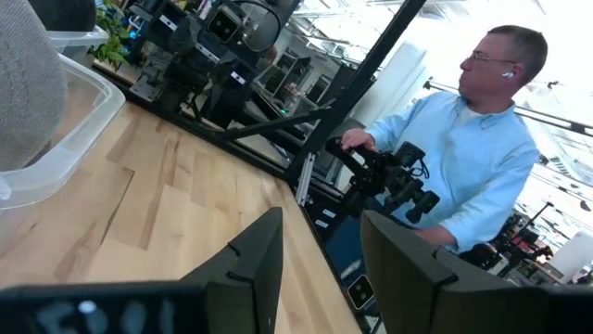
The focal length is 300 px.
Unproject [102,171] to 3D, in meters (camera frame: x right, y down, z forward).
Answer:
(-0.230, 0.001, 0.348)

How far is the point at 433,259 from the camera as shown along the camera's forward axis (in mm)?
70

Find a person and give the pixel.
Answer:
(486, 159)

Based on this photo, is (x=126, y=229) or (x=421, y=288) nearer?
(x=421, y=288)

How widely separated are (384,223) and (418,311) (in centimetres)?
3.0

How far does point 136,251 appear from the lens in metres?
0.291

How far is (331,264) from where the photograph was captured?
533 millimetres

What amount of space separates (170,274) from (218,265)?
0.268 metres

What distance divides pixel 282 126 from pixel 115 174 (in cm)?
47.1

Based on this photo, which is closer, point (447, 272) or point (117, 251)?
point (447, 272)

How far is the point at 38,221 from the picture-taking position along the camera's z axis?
0.252m

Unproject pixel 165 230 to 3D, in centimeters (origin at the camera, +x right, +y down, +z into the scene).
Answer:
(-15.2, 6.9, 33.9)

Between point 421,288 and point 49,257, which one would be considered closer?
point 421,288

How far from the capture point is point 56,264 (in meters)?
0.233

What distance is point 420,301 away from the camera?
0.219 ft

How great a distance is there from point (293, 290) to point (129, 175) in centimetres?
25.8

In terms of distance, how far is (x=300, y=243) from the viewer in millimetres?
523

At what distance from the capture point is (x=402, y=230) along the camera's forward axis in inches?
3.43
